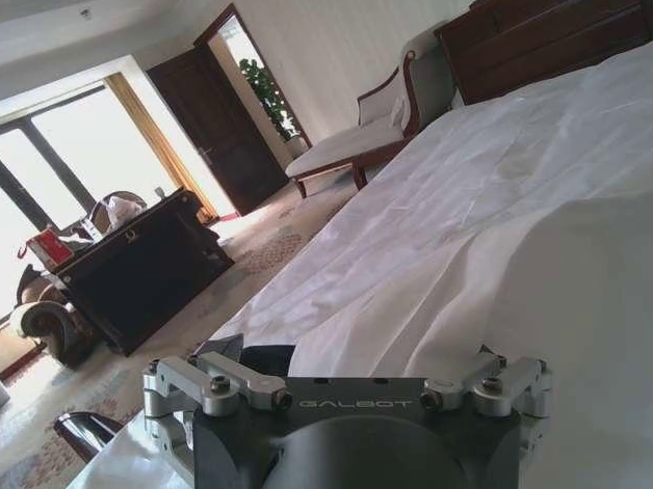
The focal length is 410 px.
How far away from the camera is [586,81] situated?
45.72 inches

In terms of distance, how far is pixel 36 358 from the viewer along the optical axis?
13.179 feet

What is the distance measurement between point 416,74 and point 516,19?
68.0cm

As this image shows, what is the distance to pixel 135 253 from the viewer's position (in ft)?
10.589

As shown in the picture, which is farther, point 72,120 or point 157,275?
point 72,120

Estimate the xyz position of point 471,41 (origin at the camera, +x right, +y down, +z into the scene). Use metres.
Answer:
(0.979, -1.379, 2.762)

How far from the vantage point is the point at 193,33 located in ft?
15.484

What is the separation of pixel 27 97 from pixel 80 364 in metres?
2.689

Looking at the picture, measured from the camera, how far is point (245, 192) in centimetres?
514.0

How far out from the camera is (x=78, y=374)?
3.220 metres

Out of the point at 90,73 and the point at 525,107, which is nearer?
the point at 525,107

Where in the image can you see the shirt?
(244, 358)

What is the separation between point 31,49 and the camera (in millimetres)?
3662

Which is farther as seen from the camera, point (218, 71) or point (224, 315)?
point (218, 71)

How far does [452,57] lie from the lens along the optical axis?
2.899 metres

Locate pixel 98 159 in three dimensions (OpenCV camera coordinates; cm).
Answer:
(-273.7, -102.4, 483.8)

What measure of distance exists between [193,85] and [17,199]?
223.5 centimetres

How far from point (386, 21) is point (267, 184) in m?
2.537
